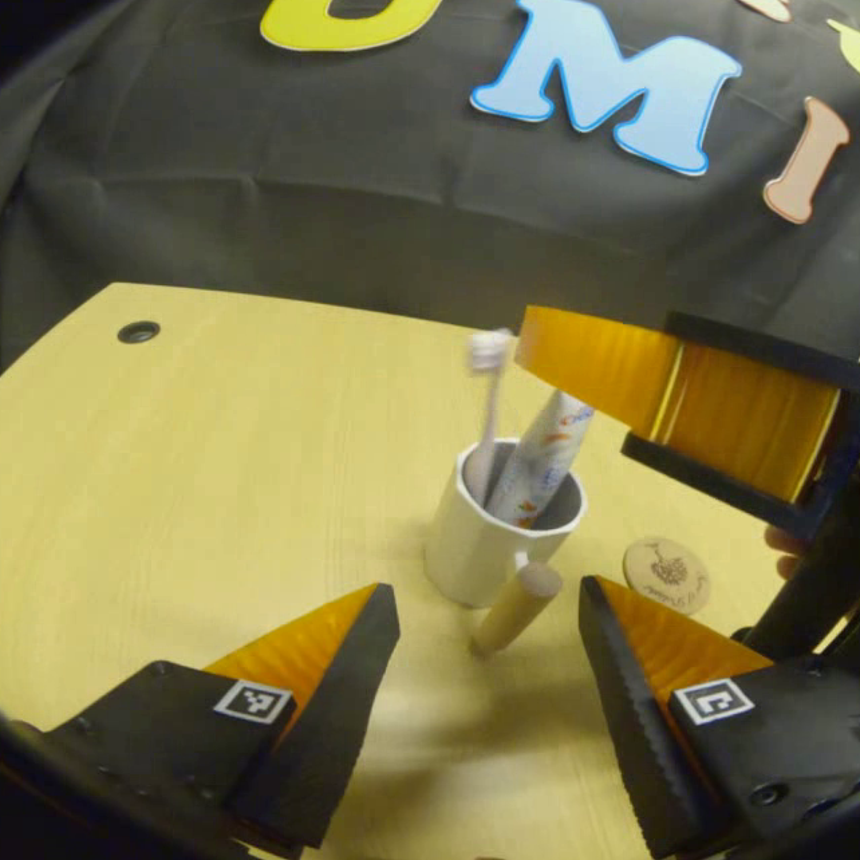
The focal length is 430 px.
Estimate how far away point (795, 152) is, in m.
0.473
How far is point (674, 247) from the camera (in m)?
0.641
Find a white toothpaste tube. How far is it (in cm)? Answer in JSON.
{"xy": [539, 464], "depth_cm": 22.7}
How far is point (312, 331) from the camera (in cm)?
51.5
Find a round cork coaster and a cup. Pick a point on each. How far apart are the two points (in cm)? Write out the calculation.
Round cork coaster: pixel (663, 568), depth ≈ 35.9 cm
Cup: pixel (478, 548), depth ≈ 23.4 cm
Difference in the image plane ≈ 18.6 cm
Depth difference = 35.9 - 23.4 = 12.5 cm
Total distance = √(difference in the image plane² + depth difference²) = √(18.6² + 12.5²) = 22.4 cm
